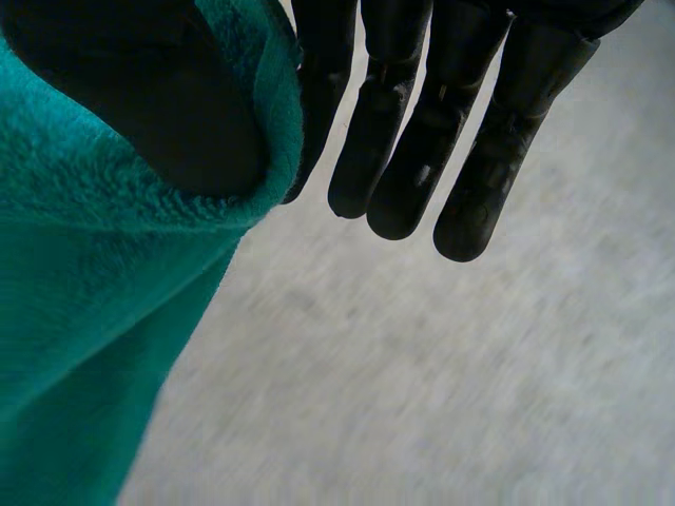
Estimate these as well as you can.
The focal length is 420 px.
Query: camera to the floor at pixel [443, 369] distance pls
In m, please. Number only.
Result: 0.604
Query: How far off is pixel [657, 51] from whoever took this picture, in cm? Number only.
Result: 92.2
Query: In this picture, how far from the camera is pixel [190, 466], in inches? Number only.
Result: 19.6
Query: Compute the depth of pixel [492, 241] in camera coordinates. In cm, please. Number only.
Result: 68.5
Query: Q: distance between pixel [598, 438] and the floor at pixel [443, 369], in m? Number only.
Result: 0.264
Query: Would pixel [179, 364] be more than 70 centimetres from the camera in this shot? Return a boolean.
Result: False
